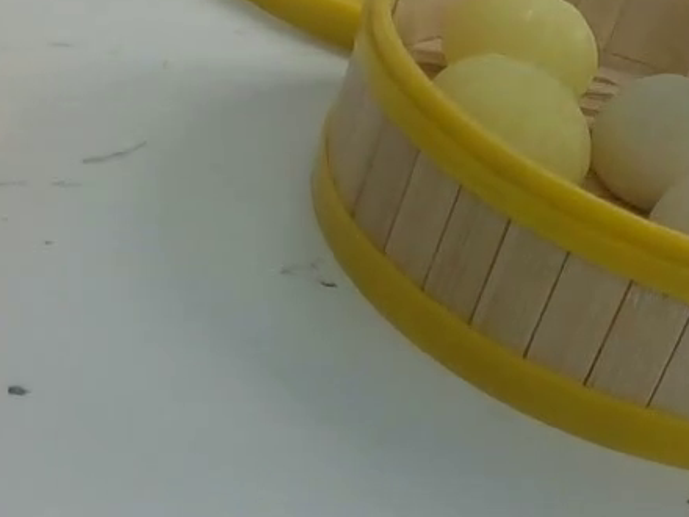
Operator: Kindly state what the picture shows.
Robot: The picture shows a yellow-rimmed wooden basket holding pale, rounded objects on a white surface.
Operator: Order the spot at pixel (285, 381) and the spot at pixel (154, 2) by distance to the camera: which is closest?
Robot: The spot at pixel (285, 381).
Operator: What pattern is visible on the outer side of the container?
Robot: The outer side has a pattern of upright wooden slats separated by thin dark lines.
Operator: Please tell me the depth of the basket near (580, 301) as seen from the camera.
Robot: 14.6 inches.
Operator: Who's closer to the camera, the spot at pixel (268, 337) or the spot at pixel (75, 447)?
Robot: The spot at pixel (75, 447).
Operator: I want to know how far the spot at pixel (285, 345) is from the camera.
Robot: 15.2 inches.
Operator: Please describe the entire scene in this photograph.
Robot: A round basket with wooden slatted sides and yellow bands stands on a white surface, extending beyond the right edge of the view. Several smooth, rounded objects in pale yellow and off-white rest inside it. Part of another yellow item is visible at the top, and the white surface bears a few dark marks.
